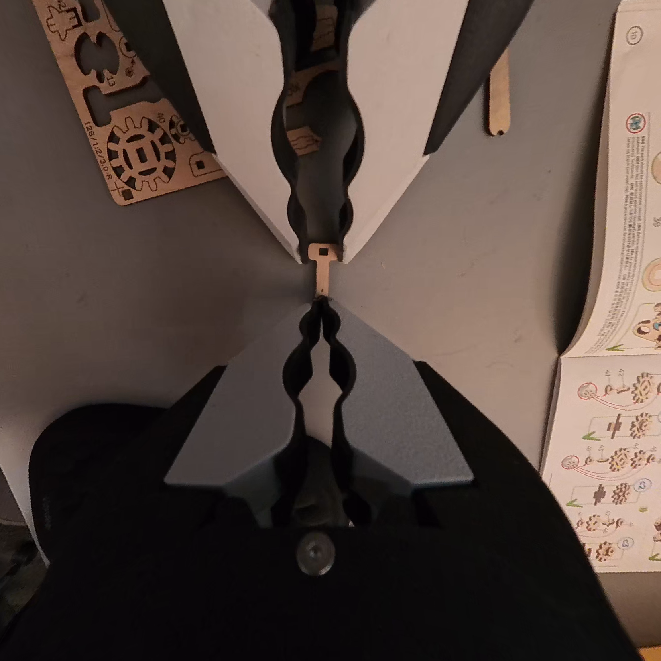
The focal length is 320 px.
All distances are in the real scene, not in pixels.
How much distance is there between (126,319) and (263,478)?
0.14 meters

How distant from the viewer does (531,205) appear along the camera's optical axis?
0.15 metres

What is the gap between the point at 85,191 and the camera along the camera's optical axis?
14.8 centimetres

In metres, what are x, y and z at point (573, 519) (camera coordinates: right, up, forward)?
(0.151, -0.118, 0.206)

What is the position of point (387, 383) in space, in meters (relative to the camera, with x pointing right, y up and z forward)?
(0.015, -0.015, 0.089)

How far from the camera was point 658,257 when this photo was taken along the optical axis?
146mm

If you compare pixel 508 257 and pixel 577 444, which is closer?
pixel 508 257

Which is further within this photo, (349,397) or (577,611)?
(349,397)

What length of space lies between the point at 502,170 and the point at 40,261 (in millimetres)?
227

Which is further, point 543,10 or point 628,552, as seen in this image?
point 628,552

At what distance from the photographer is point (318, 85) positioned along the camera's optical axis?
13.7 centimetres

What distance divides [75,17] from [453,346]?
0.22m

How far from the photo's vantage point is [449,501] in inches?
2.45

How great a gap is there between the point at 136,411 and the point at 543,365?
224mm

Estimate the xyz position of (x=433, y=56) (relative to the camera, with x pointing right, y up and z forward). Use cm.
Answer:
(2.4, 6.5, 7.7)

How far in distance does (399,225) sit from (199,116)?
0.10 meters

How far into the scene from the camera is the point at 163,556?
0.05 metres

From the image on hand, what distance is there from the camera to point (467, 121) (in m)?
0.14

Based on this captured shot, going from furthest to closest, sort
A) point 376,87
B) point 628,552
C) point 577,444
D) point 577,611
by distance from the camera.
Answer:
point 628,552, point 577,444, point 376,87, point 577,611

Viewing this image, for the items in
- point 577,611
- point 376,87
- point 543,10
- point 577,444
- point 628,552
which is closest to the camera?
point 577,611

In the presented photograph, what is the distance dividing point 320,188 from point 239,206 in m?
0.04

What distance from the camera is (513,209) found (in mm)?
154

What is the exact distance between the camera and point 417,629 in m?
0.04
